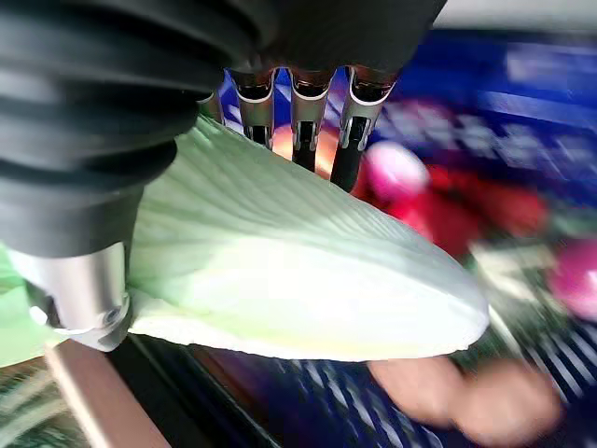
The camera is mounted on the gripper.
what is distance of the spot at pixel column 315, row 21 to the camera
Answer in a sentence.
The camera's distance to the spot at pixel column 315, row 21 comes out to 64 mm.
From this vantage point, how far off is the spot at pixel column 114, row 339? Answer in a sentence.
Looking through the camera, the spot at pixel column 114, row 339 is about 100 mm away.
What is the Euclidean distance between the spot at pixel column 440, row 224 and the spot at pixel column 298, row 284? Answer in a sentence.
The vector from the spot at pixel column 440, row 224 to the spot at pixel column 298, row 284 has a length of 269 mm.
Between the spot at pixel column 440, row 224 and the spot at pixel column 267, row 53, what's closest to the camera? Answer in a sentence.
From the camera's viewpoint, the closer of the spot at pixel column 440, row 224 and the spot at pixel column 267, row 53 is the spot at pixel column 267, row 53.
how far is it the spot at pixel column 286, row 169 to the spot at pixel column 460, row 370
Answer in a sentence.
As the crow flies, the spot at pixel column 286, row 169 to the spot at pixel column 460, row 370 is 325 mm.
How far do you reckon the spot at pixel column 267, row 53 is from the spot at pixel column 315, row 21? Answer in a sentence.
A straight line from the spot at pixel column 267, row 53 to the spot at pixel column 315, row 21 would be 13 mm long.
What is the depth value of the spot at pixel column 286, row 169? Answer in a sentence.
The distance between the lens and the spot at pixel column 286, row 169 is 120 mm.
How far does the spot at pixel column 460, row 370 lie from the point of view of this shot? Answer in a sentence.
The estimated depth of the spot at pixel column 460, row 370 from the camera is 322 mm.
